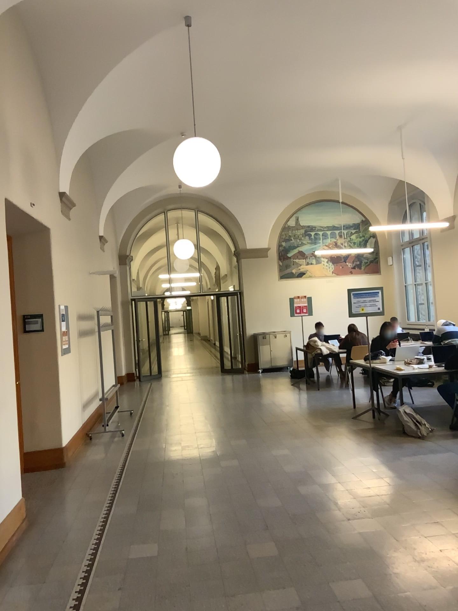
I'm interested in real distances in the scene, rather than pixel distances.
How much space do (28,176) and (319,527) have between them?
3.91m

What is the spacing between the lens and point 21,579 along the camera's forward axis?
10.4ft

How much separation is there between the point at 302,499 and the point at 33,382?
272 centimetres

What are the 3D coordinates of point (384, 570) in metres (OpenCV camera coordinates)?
(0.92, 1.61, 3.01)

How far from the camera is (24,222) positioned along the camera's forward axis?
4.78 m

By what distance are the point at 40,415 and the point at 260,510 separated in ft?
7.81

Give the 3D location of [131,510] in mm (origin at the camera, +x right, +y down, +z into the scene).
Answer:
(-787, 1723, 4133)

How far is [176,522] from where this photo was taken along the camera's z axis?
3.86 m

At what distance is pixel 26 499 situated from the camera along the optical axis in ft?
14.7

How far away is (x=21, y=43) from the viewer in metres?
4.89

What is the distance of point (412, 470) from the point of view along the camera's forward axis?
4695mm

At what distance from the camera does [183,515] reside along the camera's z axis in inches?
157

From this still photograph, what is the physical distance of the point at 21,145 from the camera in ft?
15.0

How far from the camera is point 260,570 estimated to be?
122 inches

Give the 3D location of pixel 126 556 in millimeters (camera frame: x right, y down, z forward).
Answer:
(-676, 1711, 3381)
